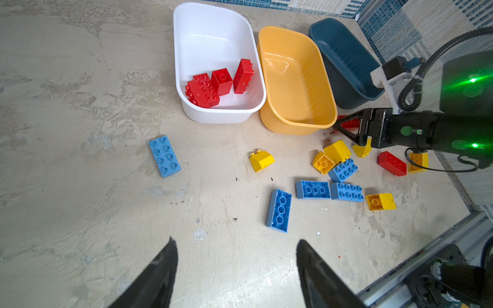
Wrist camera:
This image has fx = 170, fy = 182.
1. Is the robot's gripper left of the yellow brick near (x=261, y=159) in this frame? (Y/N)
Y
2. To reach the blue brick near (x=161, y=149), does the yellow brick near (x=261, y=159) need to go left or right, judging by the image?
left
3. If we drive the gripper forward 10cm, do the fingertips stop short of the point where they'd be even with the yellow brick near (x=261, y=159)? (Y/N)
Y
